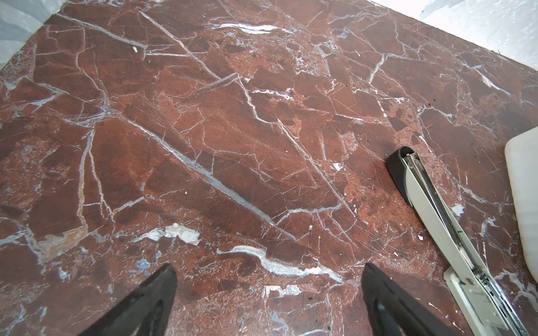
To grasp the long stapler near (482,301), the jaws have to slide right.
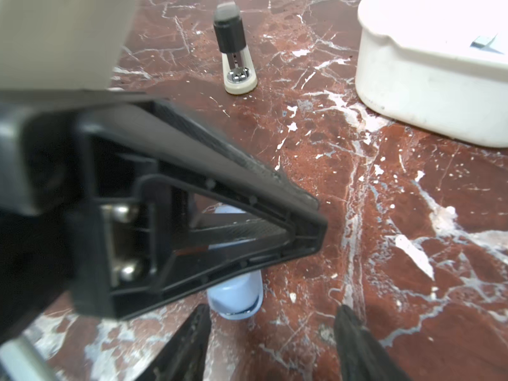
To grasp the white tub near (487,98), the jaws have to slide right.
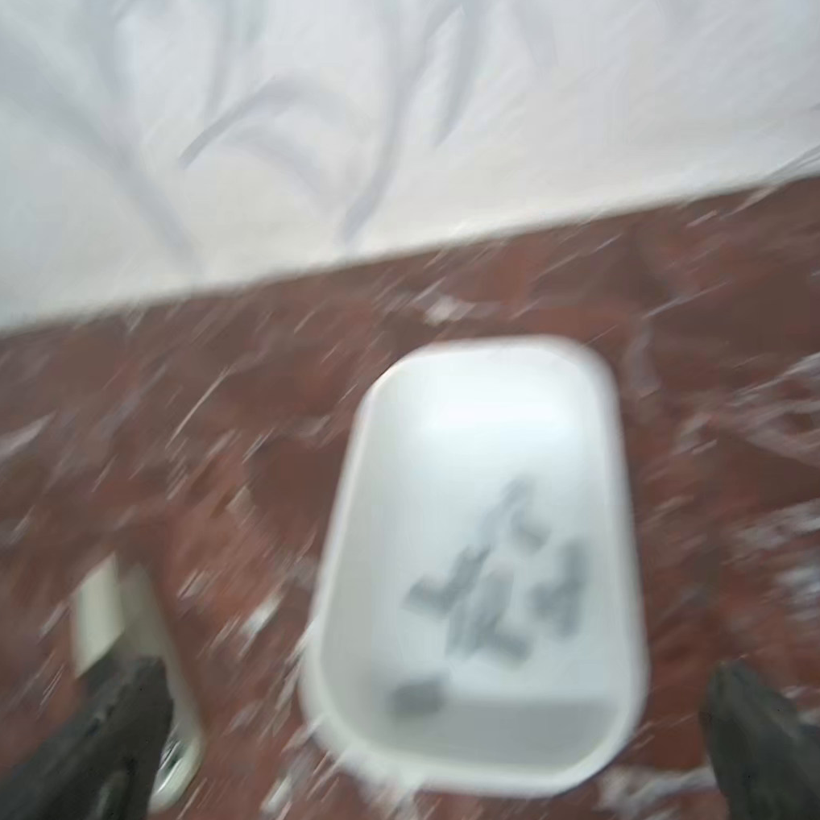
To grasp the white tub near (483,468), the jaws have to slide right.
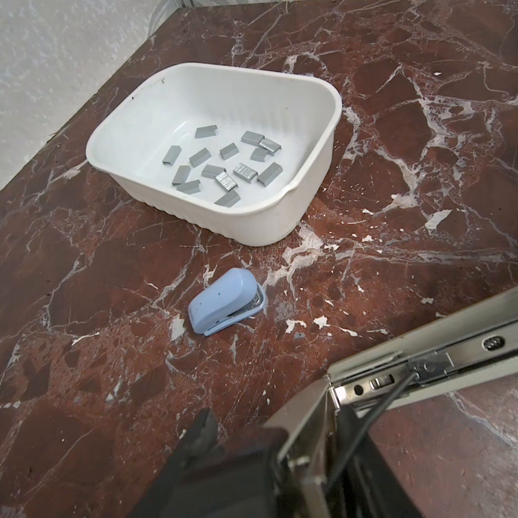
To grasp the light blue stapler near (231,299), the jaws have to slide left.
